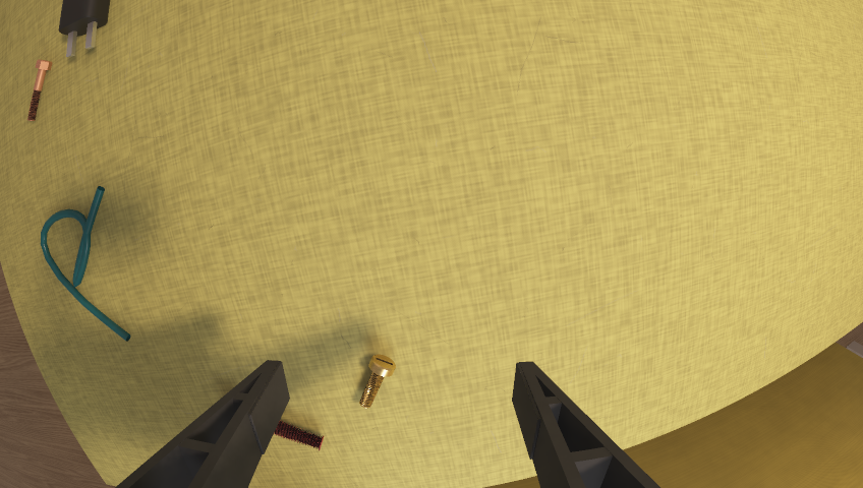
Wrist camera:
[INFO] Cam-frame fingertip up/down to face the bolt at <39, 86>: up
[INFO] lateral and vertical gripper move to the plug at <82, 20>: 21.3 centimeters left, 17.8 centimeters up
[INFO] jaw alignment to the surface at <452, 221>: 2.4 centimeters right, 3.4 centimeters up
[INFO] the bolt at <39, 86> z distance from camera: 16.6 centimeters
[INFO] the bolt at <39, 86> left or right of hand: left
